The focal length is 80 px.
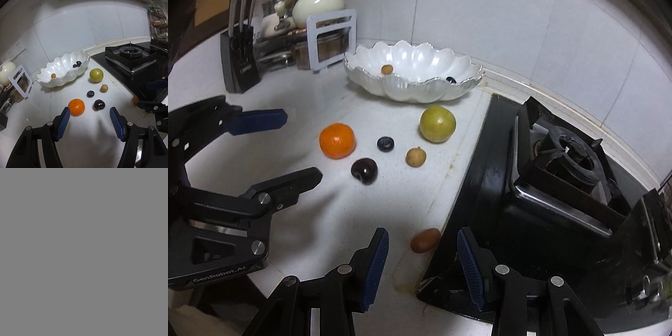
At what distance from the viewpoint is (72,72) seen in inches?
10.35

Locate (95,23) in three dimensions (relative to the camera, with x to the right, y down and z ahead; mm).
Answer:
(63, -409, 411)

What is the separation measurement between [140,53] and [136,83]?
17.0 cm

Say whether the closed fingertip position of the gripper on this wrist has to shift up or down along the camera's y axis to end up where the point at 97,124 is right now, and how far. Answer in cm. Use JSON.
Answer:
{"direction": "down", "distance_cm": 5.4}

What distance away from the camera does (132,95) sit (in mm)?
189

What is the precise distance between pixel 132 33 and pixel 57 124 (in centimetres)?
78.9

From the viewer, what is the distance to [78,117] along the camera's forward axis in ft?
0.647

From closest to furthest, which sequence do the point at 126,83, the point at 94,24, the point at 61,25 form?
the point at 126,83 → the point at 61,25 → the point at 94,24

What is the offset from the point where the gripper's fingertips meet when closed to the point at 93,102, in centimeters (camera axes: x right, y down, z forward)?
(1.7, 1.1, 9.2)

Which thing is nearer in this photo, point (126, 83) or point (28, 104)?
point (126, 83)

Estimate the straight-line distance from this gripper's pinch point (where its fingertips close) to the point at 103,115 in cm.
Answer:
7.2

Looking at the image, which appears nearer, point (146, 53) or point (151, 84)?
point (151, 84)

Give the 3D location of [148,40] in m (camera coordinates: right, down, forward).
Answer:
(0.660, -0.477, 0.529)

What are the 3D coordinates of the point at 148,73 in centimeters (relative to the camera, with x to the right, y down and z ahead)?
(23.2, -4.1, 22.0)

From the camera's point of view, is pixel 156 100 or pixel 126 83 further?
pixel 126 83

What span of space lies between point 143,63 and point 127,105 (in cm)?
18.7

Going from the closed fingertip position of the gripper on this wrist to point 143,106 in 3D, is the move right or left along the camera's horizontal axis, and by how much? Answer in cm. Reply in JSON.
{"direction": "right", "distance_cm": 9.5}

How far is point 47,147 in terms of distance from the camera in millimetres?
43

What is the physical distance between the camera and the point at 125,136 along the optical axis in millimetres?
57

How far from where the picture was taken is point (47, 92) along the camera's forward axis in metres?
0.337

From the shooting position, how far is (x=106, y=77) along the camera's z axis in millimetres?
286

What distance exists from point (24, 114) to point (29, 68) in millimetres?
333

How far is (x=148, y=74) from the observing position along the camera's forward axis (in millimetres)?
216

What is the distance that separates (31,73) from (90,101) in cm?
49.6

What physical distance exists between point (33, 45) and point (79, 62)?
33.2 cm

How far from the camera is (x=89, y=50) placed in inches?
19.93

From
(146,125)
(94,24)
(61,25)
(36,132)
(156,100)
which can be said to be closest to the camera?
(36,132)
